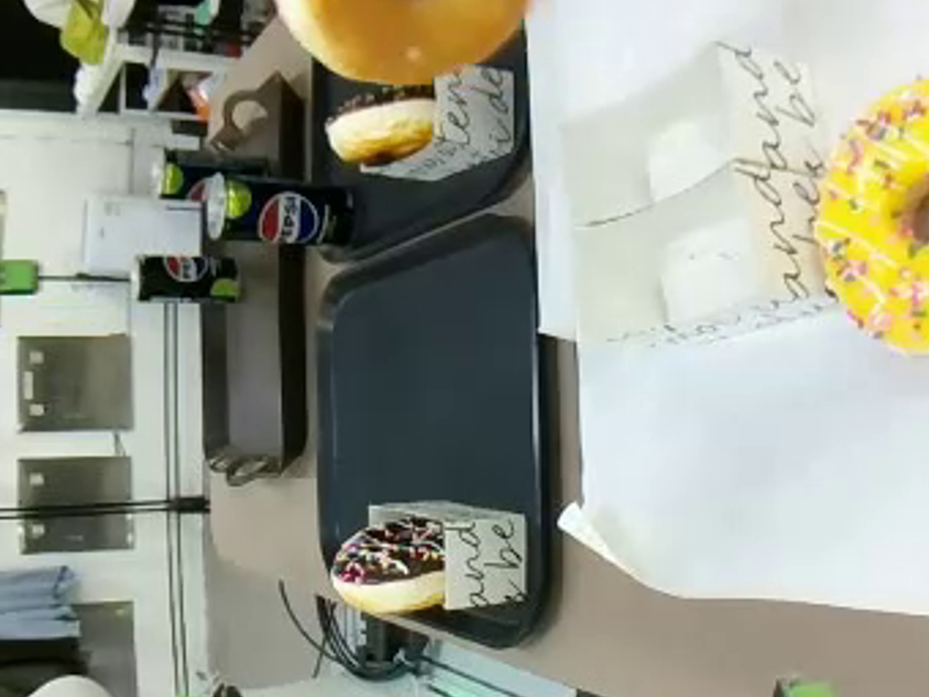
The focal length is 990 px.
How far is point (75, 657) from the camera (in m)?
3.781
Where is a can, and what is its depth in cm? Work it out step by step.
Position in the image: (162, 277)
Edge pixels: (135, 280), (239, 280)
Size in pixels = 239 - 135 = 104 px
Physical size ≈ 11.3 cm
Depth = focal length * physical size / size in pixels = 990 * 11.3 / 104 = 107.6 cm
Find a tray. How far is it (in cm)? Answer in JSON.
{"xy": [430, 345], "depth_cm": 68.3}
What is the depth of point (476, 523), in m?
0.572
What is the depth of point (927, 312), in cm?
30.4
